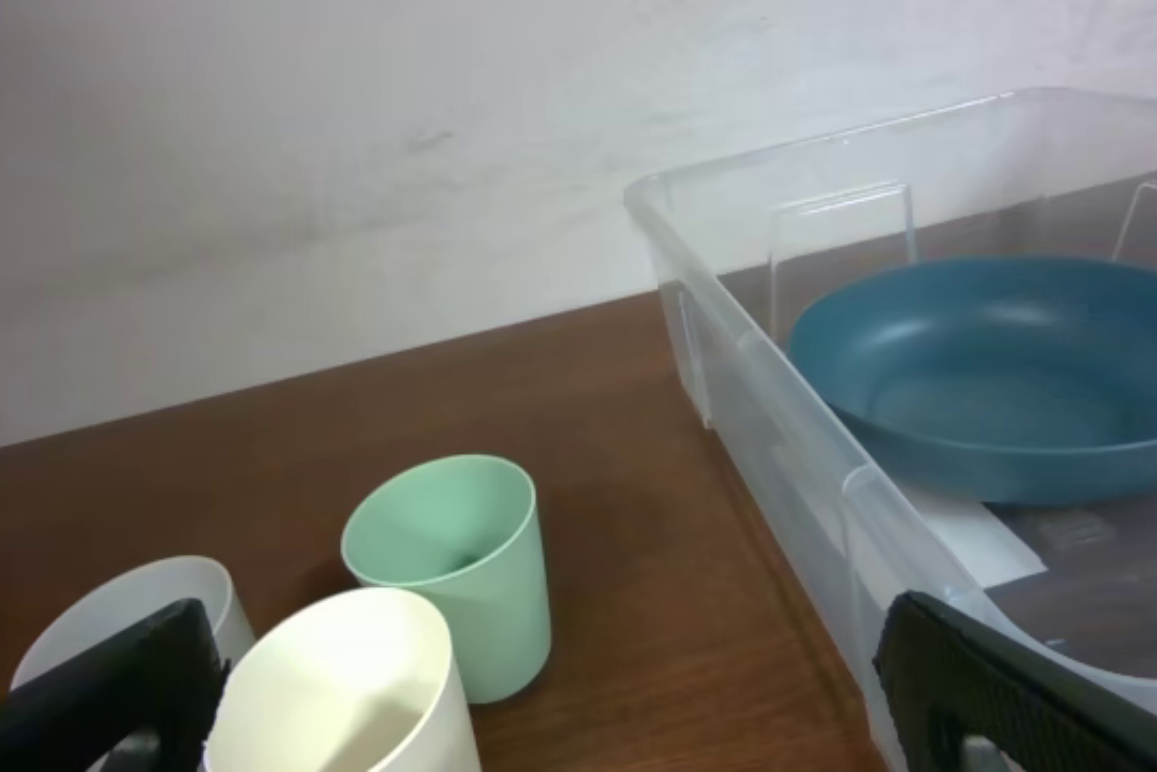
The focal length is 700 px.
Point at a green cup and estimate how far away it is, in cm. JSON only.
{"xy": [442, 528], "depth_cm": 32.0}
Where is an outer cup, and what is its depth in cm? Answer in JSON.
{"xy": [343, 700], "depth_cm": 25.5}
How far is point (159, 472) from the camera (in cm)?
53.7
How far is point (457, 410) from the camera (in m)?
0.520
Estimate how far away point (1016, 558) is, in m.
0.297
